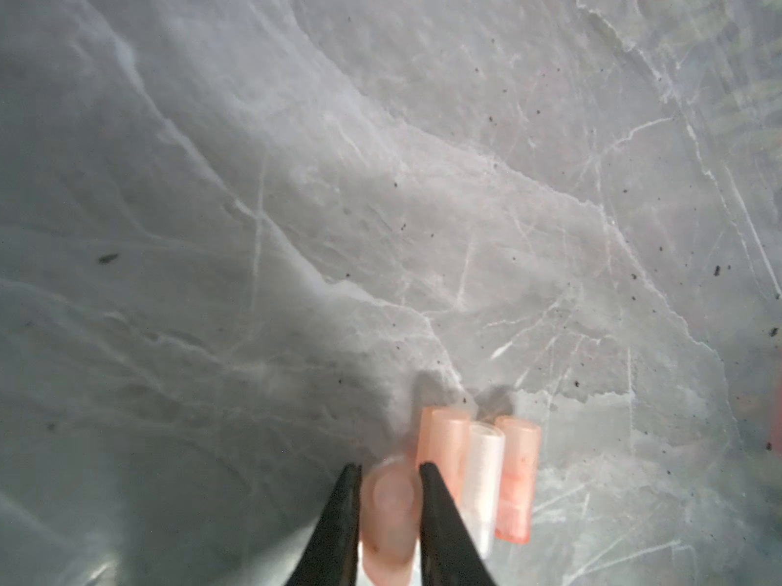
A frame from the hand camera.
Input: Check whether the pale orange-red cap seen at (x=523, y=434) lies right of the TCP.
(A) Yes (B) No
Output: A
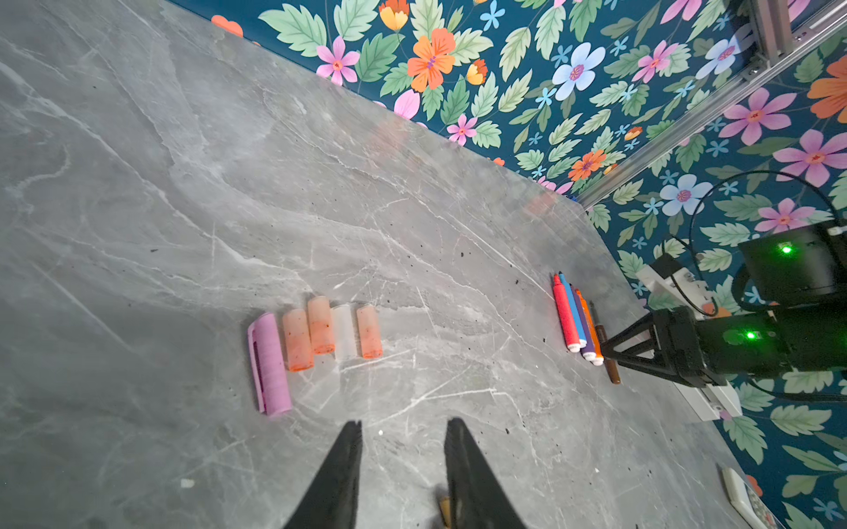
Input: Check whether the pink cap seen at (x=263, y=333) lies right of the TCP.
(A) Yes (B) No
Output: B
